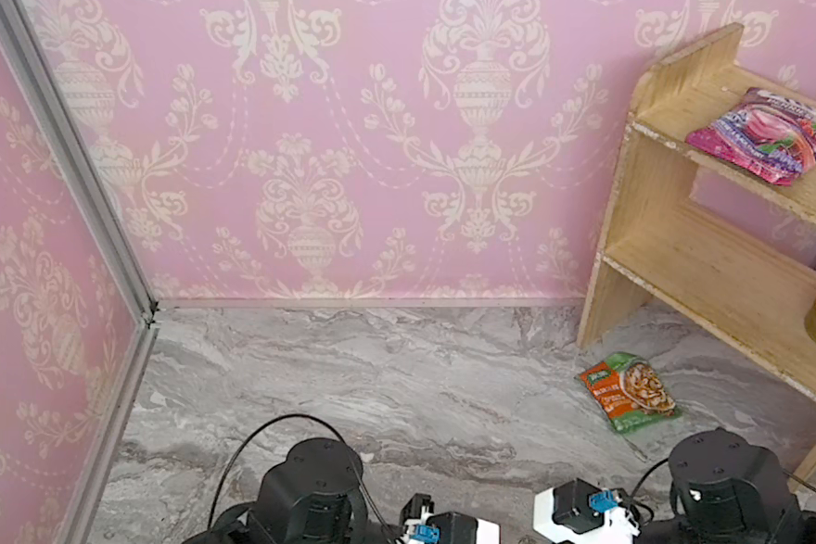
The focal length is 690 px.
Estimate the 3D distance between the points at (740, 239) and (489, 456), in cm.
49.6
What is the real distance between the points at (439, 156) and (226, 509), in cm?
69.9
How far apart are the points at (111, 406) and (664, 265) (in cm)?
91.4
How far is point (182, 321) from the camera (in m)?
1.220
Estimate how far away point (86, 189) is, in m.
1.054
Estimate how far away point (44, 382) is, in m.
0.974
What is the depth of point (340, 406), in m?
1.095
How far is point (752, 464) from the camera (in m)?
0.468
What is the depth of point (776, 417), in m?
1.075
